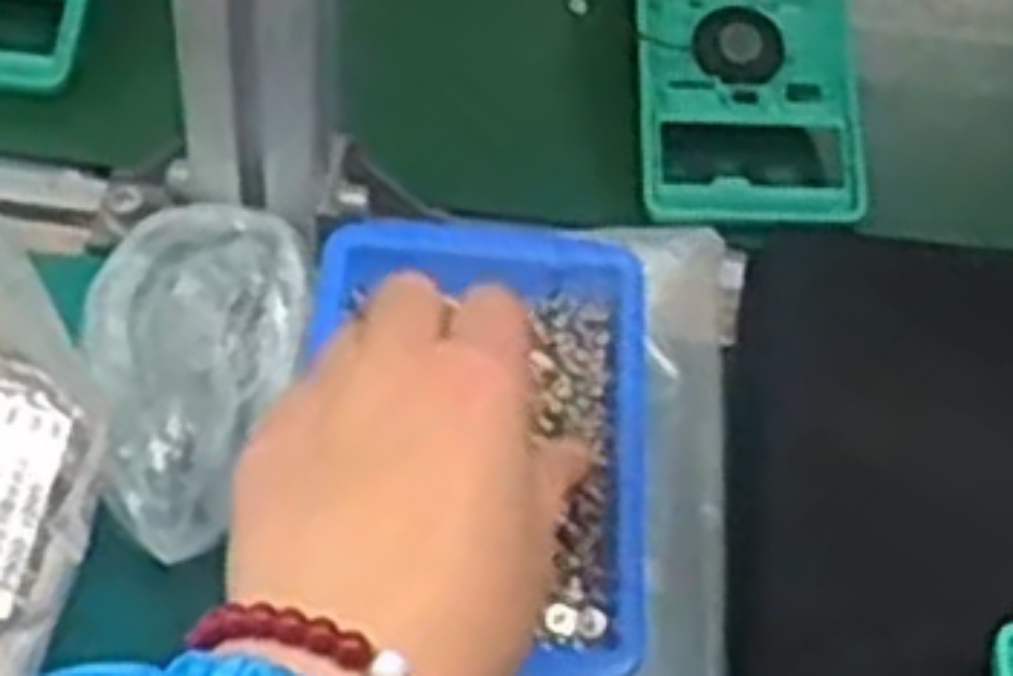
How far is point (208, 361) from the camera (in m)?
0.528
